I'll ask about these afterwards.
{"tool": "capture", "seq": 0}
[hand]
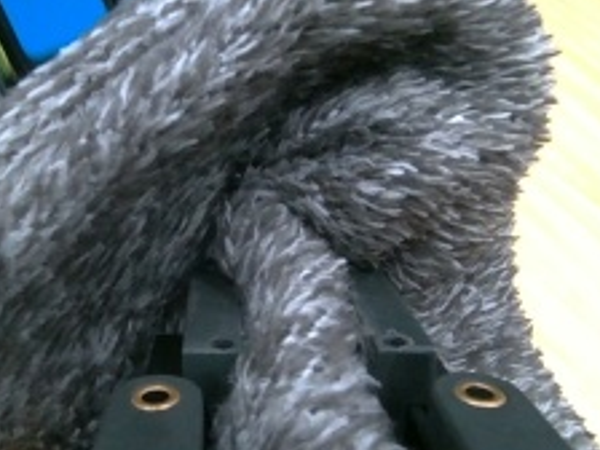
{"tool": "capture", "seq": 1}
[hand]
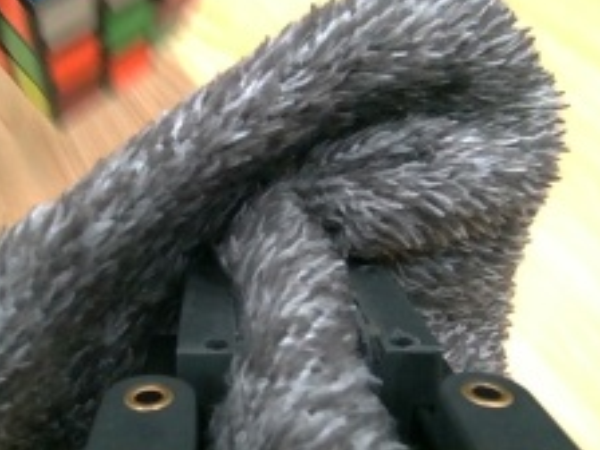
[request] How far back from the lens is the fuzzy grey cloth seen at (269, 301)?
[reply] roughly 8.3 centimetres
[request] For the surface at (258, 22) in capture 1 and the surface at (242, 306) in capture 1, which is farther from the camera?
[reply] the surface at (258, 22) in capture 1
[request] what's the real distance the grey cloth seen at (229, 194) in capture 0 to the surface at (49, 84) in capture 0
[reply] roughly 3.0 centimetres
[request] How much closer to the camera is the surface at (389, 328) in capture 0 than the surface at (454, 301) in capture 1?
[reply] 3.1 centimetres
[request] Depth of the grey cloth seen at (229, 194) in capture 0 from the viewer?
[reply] roughly 9.0 centimetres
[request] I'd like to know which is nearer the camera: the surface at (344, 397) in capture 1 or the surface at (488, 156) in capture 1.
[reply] the surface at (344, 397) in capture 1
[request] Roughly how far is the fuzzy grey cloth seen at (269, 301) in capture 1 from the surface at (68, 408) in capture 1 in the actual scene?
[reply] roughly 3.8 centimetres
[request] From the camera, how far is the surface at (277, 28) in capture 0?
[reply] roughly 7.8 centimetres
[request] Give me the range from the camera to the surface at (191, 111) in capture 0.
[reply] roughly 7.5 centimetres
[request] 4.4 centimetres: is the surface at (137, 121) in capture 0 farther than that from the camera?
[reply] yes
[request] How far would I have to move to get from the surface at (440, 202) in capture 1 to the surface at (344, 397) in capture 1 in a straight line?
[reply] roughly 3.9 centimetres
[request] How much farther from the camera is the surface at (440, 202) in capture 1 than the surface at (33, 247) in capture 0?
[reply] 2.6 centimetres
